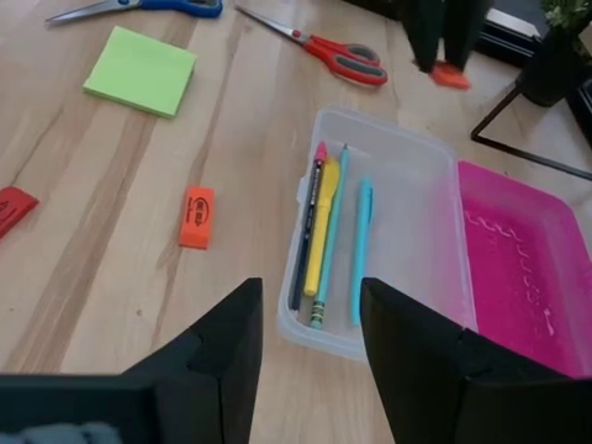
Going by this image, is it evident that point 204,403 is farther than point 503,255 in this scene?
No

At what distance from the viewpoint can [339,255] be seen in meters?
0.317

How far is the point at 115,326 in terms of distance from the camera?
0.759 ft

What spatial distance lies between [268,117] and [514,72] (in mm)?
454

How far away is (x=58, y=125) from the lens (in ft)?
0.964

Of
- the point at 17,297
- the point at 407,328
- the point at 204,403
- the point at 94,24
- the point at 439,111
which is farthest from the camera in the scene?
the point at 439,111

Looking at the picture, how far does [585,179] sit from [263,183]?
1.397 feet

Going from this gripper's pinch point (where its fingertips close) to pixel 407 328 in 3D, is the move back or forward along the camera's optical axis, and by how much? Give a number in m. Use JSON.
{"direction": "back", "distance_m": 0.033}

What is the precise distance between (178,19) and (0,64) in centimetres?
18.2

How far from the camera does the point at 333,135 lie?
1.251ft

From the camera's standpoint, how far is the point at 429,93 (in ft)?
1.655

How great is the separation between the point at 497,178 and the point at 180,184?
11.84 inches

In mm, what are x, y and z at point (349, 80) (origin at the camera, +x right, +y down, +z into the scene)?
(61, -162, 460)

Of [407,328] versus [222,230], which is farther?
[222,230]

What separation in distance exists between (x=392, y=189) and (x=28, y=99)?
318 mm

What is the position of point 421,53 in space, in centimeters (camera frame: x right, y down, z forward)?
(8.1, -11.0, 26.5)

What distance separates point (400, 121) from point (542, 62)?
25.8 cm

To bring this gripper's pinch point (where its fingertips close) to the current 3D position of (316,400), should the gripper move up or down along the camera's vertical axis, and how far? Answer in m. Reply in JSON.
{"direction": "down", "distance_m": 0.093}

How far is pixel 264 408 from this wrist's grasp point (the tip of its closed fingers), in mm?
159

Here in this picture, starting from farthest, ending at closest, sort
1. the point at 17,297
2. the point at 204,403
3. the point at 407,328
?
1. the point at 17,297
2. the point at 407,328
3. the point at 204,403

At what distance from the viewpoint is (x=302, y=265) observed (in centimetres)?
29.3

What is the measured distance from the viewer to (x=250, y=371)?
0.268 ft

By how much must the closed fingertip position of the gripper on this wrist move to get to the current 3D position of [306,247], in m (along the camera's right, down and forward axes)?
(0.004, 0.000, 0.194)

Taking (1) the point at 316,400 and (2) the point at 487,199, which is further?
(2) the point at 487,199

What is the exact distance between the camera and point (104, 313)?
0.233 meters

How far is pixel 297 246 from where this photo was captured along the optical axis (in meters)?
0.278

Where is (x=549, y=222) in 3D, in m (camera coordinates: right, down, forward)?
(0.251, 0.001, 0.409)
